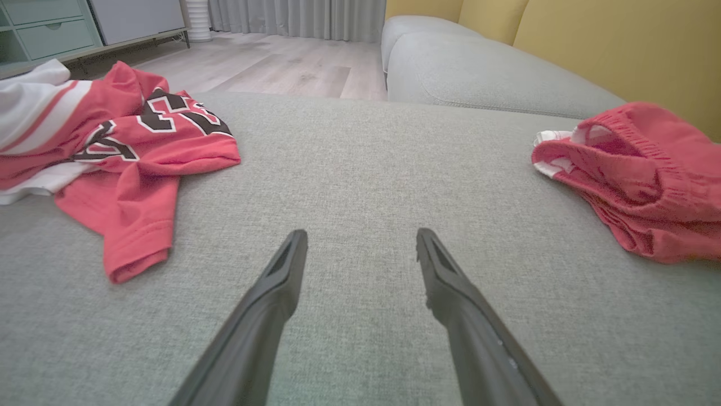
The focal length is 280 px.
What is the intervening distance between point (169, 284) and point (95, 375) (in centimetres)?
4.9

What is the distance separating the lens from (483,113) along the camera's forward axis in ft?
1.25

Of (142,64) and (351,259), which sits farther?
(142,64)

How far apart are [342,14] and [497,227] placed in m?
3.75

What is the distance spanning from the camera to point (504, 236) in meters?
0.18

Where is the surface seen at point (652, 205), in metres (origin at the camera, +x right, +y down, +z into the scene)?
(0.181, -0.006, 0.163)

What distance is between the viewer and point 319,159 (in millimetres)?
241

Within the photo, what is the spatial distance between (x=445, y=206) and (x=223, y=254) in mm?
153

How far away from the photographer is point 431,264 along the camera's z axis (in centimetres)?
8.7

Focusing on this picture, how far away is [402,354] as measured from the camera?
0.13 m

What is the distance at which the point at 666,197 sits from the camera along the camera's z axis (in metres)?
0.16

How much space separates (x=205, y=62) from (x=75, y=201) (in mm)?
2367

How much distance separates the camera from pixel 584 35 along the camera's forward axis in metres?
0.88

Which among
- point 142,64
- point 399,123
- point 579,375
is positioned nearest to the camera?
point 579,375

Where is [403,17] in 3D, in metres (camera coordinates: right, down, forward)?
(0.329, -1.533, 2.097)

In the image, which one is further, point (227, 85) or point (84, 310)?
point (227, 85)

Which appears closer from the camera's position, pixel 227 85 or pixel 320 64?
pixel 227 85

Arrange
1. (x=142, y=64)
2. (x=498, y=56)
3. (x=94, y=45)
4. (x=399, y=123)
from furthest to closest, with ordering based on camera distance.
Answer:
(x=142, y=64)
(x=94, y=45)
(x=498, y=56)
(x=399, y=123)

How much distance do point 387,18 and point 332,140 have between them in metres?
2.78

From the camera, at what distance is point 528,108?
22.33 inches

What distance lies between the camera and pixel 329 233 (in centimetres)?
17.8

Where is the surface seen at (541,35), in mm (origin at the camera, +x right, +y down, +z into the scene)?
(769, -767, 1136)

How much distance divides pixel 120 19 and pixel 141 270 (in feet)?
8.00
